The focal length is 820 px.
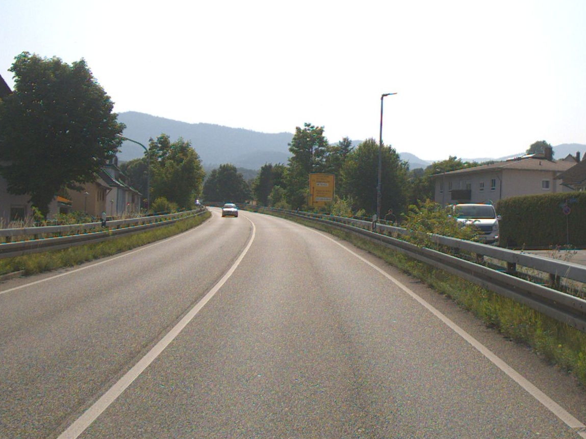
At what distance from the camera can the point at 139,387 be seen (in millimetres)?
7028

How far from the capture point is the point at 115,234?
28180mm

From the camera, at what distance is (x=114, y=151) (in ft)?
196

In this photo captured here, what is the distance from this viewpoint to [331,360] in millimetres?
8210

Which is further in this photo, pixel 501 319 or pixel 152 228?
pixel 152 228

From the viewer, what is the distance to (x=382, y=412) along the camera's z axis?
20.0 feet

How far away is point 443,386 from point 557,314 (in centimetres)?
234

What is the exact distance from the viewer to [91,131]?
57.4 m

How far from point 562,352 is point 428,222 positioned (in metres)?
12.1

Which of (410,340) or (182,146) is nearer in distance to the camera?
(410,340)

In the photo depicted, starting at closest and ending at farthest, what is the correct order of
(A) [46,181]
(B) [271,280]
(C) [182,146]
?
(B) [271,280] → (A) [46,181] → (C) [182,146]

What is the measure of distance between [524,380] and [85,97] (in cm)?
5412

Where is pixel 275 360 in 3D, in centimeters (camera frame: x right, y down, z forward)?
(-17, 134, 828)

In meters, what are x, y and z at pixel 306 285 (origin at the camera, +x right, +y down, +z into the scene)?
(0.27, 1.19, 15.51)

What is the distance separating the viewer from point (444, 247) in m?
17.0

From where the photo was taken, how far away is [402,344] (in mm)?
9118

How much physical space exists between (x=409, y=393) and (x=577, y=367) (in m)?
1.87

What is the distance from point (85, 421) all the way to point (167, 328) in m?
4.32

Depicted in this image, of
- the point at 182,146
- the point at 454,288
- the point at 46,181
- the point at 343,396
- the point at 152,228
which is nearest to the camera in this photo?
the point at 343,396

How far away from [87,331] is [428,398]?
4983mm

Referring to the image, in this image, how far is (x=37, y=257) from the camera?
63.9 ft

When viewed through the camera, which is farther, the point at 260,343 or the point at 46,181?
the point at 46,181

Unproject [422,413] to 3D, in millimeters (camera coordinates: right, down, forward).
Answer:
(962, 1375, 6089)
